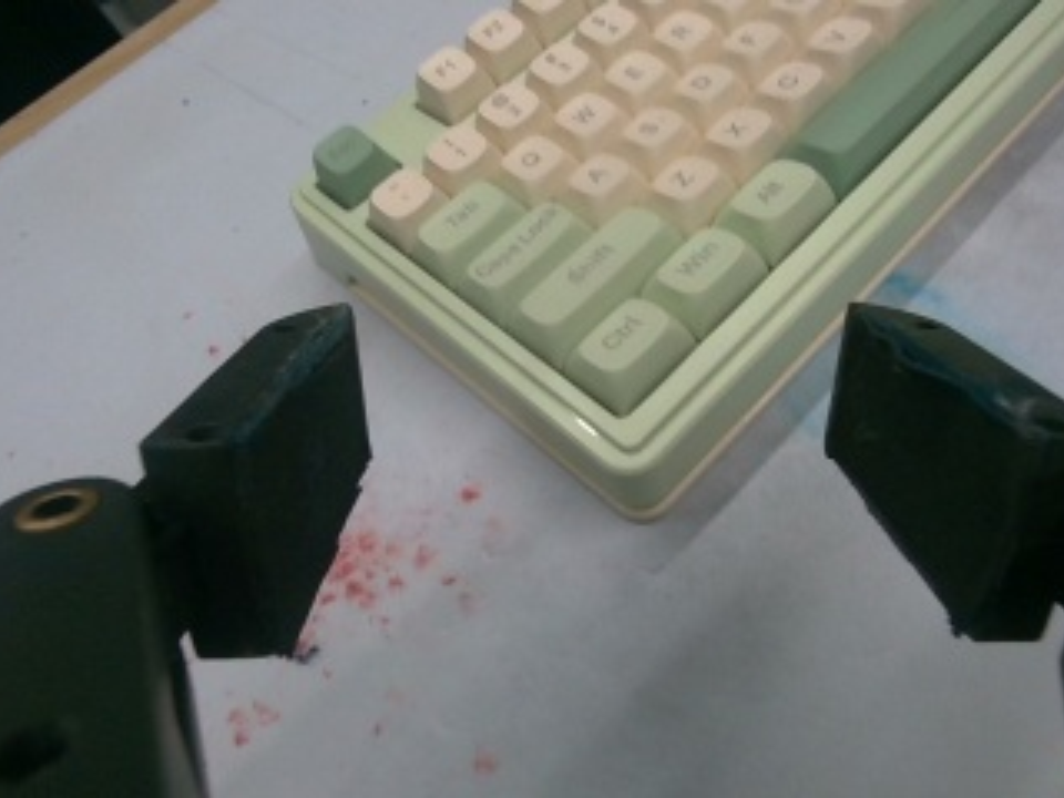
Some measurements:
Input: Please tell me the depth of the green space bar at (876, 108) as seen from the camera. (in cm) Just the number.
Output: 16
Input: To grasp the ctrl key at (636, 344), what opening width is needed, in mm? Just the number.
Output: 22
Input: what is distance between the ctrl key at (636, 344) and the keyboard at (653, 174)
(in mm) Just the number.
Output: 52
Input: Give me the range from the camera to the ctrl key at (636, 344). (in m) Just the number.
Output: 0.14
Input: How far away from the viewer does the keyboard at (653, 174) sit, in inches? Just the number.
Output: 7
